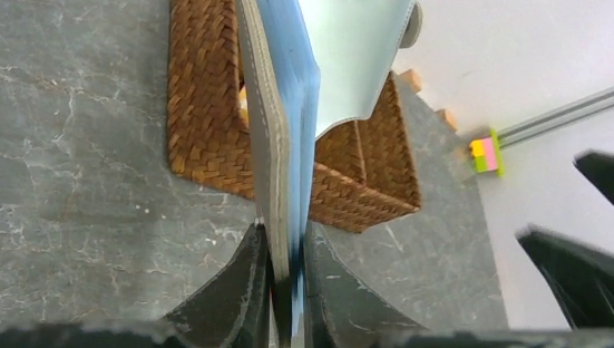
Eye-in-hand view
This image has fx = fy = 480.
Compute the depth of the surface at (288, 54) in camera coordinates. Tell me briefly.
The surface at (288, 54) is at a depth of 4.1 inches.
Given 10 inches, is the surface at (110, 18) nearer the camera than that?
no
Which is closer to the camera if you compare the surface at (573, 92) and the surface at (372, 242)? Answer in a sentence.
Of the surface at (573, 92) and the surface at (372, 242), the one in front from the camera's view is the surface at (372, 242).
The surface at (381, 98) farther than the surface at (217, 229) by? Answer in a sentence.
Seen from the camera, the surface at (381, 98) lies further off than the surface at (217, 229) by about 7.8 inches.
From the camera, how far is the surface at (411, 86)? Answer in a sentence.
The camera is separated from the surface at (411, 86) by 33.3 inches.
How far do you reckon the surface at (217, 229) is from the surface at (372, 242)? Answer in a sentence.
Measured in 3D, the distance from the surface at (217, 229) to the surface at (372, 242) is 9.2 inches.
